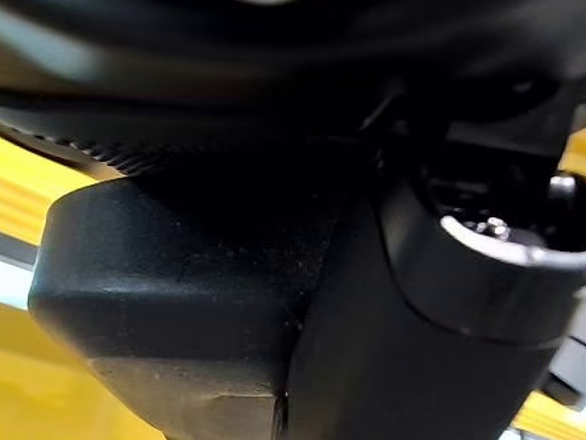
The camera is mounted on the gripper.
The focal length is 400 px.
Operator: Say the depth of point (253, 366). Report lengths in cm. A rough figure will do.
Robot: Close to 8 cm.
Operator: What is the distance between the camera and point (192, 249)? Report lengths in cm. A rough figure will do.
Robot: 8 cm.
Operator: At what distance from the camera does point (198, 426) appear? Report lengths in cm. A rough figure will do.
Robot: Somewhere near 10 cm.
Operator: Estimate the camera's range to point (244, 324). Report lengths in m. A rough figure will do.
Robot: Roughly 0.07 m from the viewpoint.
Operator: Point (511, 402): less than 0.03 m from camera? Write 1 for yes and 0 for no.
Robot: 0
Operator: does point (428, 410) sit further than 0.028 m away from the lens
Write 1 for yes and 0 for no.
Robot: 1
